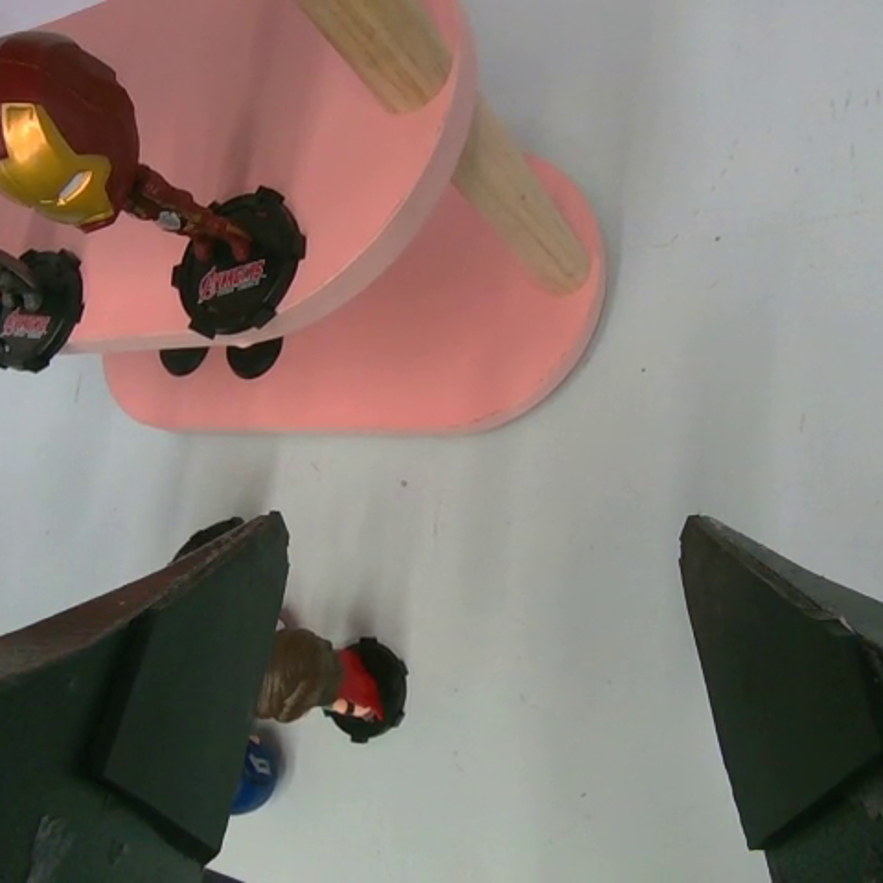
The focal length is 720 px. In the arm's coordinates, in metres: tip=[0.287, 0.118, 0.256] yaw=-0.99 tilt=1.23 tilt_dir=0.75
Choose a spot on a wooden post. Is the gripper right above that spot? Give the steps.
Wooden post: at (389, 37)
Where the gripper would land: (696, 610)
Offset right in the image ≈ -0.037 m
Offset up in the image ≈ 0.158 m
Image right, in the arm's axes = (cos(yaw), sin(yaw)) = (cos(-0.99), sin(-0.99)) = (0.549, -0.836)
Image up, in the arm's axes = (-sin(yaw), cos(yaw)) = (0.836, 0.549)
Move = offset right · image right + offset up · image up = -0.037 · (0.549, -0.836) + 0.158 · (0.836, 0.549) = (0.112, 0.118) m
Target = tip + move = (0.287, 0.118) + (0.112, 0.118) = (0.399, 0.236) m
Length of the move = √(0.112² + 0.118²) = 0.163 m
Lined up (within 0.02 m)? 0.163 ≥ 0.02, so no
